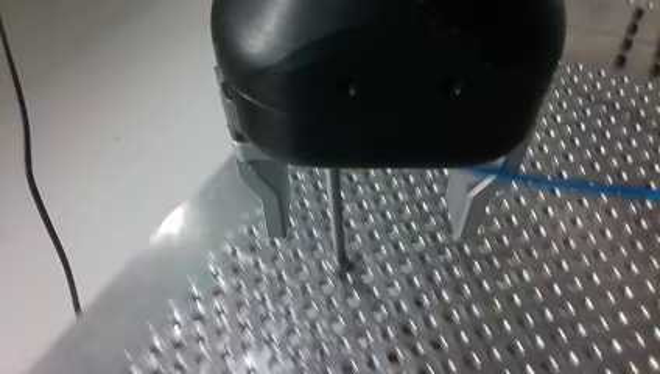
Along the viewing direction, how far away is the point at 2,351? ~853 millimeters
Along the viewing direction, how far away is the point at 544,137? ~391 millimeters
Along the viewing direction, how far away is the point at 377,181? ~369 millimeters
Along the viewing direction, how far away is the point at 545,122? ~403 millimeters
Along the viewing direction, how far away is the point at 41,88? ~1612 millimeters
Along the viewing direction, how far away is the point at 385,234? ~339 millimeters
